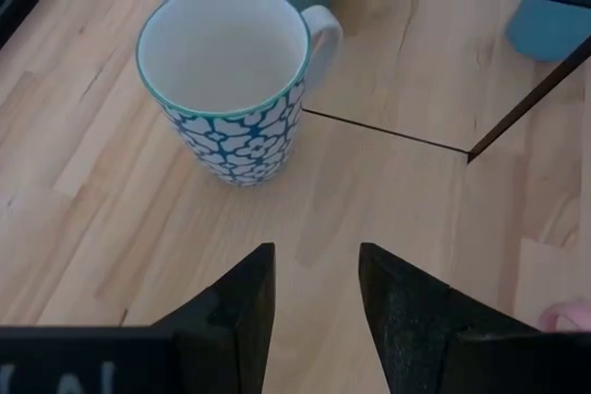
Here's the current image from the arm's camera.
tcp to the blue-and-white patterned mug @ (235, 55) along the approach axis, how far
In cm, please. 10.4 centimetres.
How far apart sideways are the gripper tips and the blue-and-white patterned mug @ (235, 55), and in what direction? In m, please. Left 0.039 metres.
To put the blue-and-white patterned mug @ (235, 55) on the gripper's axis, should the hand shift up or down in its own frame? Up.
